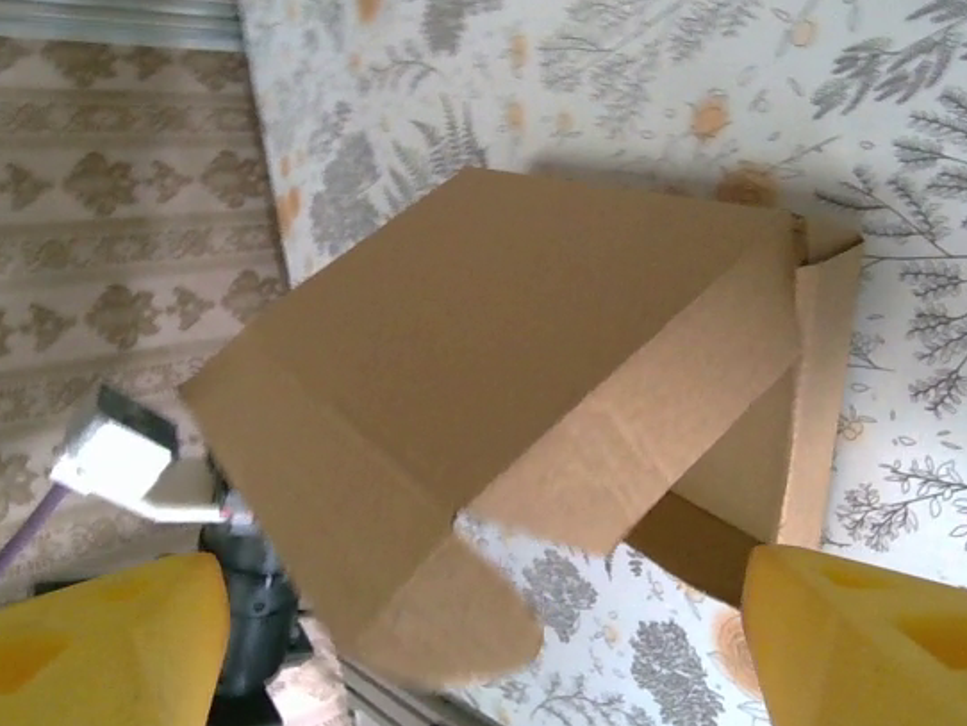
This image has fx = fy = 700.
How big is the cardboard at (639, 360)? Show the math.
True span ≈ 19.5 cm
Opposite edges: (299, 584), (836, 232)
Apparent span = √((836 - 299)² + (584 - 232)²) = 642 px
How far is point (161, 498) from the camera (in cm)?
30.7
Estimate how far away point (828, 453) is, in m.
0.255
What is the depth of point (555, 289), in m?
0.229
